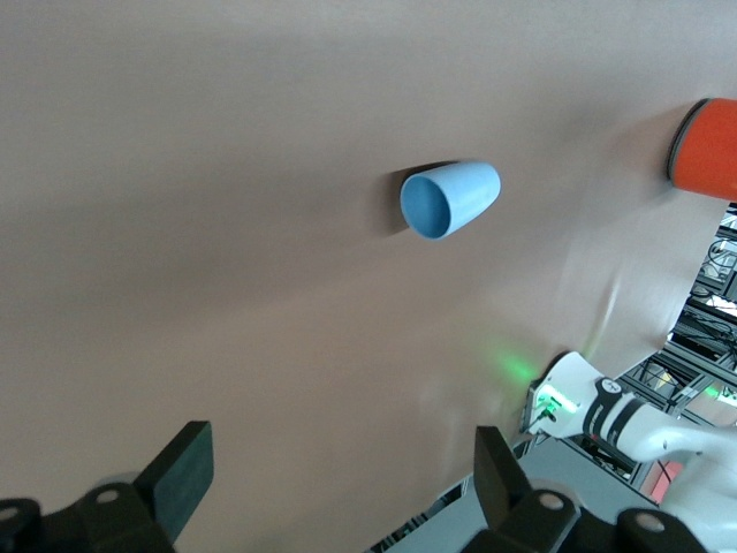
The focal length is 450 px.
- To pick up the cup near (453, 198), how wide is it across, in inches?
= 2.8
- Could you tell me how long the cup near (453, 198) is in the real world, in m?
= 0.123
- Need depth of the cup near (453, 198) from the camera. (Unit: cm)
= 47.2
